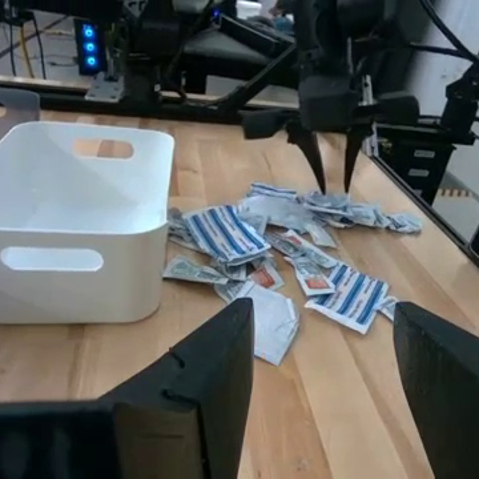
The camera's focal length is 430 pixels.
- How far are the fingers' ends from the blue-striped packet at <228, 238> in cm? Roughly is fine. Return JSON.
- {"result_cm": 31}
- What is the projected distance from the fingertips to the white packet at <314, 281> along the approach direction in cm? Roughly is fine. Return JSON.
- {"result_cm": 26}
